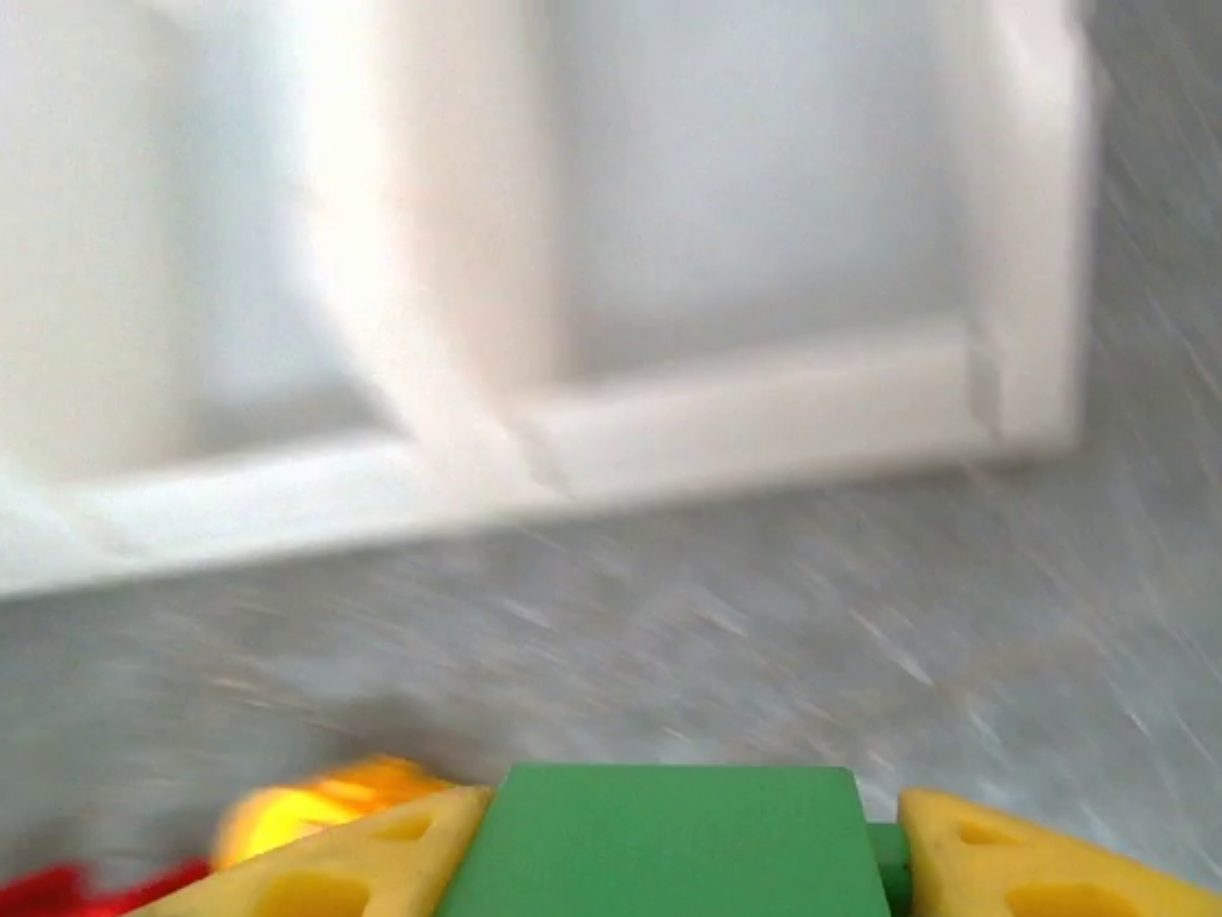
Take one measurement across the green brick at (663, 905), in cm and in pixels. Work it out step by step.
Actual span ≈ 3.7 cm
Edges: (441, 905), (887, 905)
Span in pixels = 887 − 441 = 446 px
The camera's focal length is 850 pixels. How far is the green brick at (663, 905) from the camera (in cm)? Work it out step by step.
Distance = focal length × actual span ÷ span in pixels = 850 × 3.7 ÷ 446 = 7.1 cm
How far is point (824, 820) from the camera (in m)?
0.081
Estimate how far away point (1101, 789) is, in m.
0.185
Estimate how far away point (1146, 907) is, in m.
0.069
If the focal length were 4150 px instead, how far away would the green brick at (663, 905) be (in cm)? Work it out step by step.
Distance = focal length × actual span ÷ span in pixels = 4150 × 3.7 ÷ 446 = 34.4 cm
